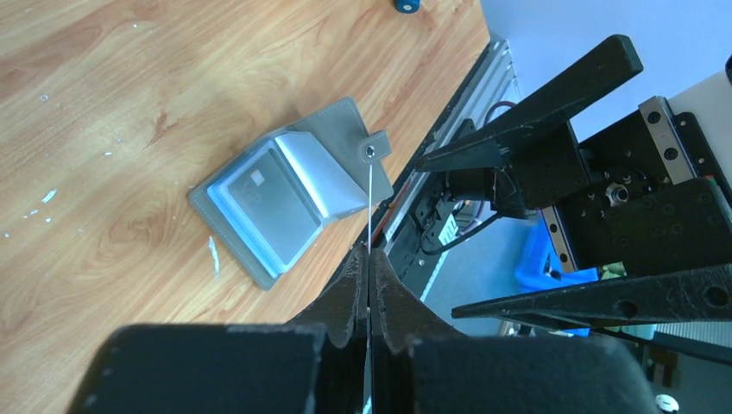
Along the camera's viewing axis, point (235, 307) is 0.299 m out.
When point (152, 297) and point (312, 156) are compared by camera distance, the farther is point (312, 156).
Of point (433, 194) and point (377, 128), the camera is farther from point (433, 194).
